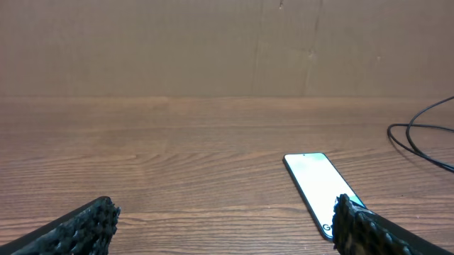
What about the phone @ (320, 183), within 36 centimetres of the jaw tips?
Yes.

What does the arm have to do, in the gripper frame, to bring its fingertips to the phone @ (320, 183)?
Right 13.8 centimetres, down 15.1 centimetres and forward 19.7 centimetres.

